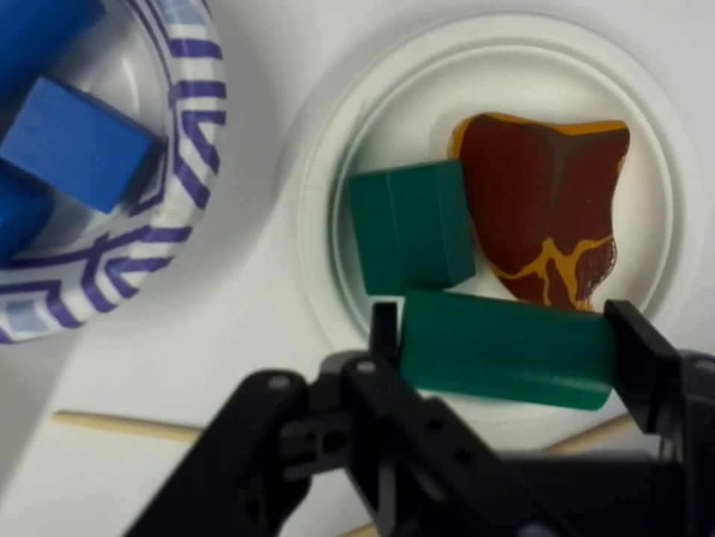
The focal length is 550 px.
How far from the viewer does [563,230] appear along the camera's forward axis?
185mm

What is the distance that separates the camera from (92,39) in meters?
0.187

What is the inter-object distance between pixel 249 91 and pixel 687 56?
0.543 ft

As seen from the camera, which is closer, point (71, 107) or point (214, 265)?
point (71, 107)

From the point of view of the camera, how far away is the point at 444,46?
7.18 inches

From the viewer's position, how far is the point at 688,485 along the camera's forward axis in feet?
0.244

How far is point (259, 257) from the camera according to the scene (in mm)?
208

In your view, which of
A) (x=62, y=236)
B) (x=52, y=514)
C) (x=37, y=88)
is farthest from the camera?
(x=52, y=514)

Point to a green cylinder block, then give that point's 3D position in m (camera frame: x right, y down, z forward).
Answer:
(506, 350), at (0.042, 0.023, 0.151)

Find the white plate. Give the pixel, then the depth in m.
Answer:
(401, 120), 0.193 m

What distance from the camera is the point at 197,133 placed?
0.531ft

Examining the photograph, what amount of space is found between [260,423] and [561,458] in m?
0.055

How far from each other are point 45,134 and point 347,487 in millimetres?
169

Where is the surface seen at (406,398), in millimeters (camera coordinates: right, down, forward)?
(9, 25, 103)

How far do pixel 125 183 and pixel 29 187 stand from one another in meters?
0.030

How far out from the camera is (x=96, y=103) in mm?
179

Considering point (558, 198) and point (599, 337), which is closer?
point (599, 337)

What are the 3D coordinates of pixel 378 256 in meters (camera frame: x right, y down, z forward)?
(0.007, -0.004, 0.176)

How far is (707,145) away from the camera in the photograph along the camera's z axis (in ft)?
0.681
